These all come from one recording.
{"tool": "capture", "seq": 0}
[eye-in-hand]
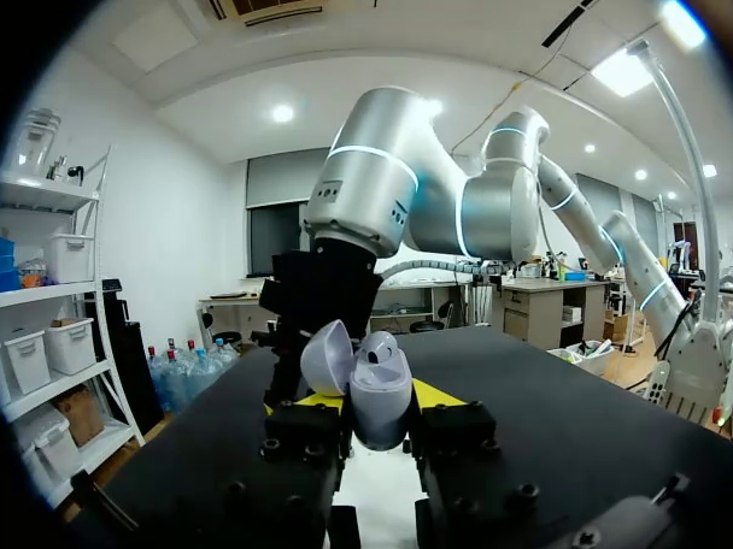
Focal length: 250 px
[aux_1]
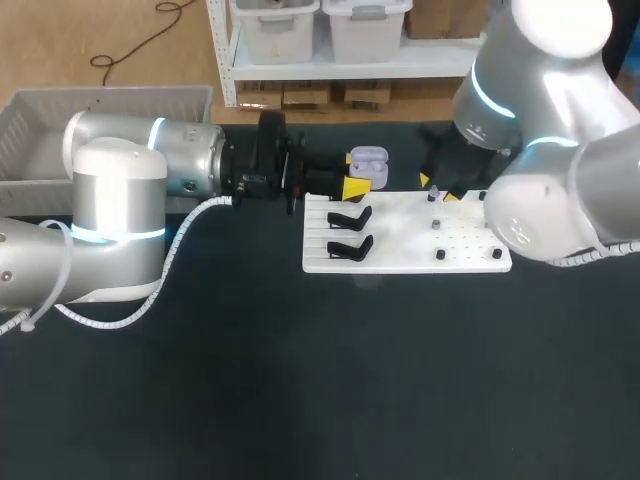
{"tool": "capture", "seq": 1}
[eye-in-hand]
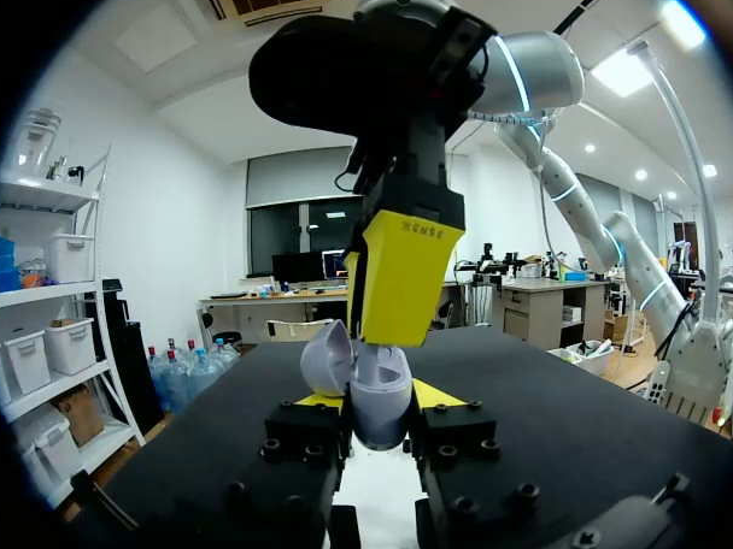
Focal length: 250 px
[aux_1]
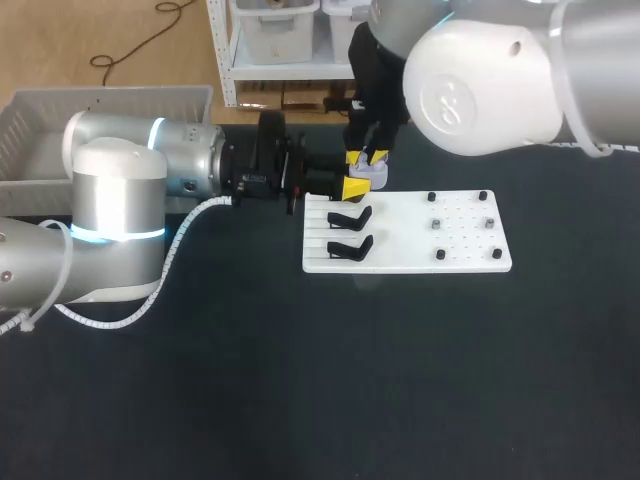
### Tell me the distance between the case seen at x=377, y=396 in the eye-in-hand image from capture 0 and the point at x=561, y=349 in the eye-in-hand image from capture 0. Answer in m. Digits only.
1.99

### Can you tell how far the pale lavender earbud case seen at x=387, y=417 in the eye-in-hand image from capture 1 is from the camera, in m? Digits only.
0.09

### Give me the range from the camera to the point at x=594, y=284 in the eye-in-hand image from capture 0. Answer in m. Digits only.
1.45

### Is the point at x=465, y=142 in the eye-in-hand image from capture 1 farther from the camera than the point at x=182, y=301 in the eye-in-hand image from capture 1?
yep

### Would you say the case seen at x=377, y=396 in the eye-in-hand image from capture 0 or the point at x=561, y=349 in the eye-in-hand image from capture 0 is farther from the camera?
point at x=561, y=349 in the eye-in-hand image from capture 0

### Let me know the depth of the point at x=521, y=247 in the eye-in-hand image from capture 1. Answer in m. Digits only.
2.62

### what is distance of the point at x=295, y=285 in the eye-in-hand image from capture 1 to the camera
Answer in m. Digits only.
2.74

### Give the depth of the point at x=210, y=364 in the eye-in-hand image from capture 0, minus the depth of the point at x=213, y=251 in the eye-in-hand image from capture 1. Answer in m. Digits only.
-1.25

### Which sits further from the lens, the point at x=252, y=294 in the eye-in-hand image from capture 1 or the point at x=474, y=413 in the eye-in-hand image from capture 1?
point at x=252, y=294 in the eye-in-hand image from capture 1

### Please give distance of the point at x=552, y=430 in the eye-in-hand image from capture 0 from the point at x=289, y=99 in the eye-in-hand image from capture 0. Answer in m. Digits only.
2.52

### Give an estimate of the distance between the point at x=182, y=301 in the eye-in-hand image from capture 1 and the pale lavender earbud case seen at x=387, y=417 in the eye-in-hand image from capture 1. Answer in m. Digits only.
2.67

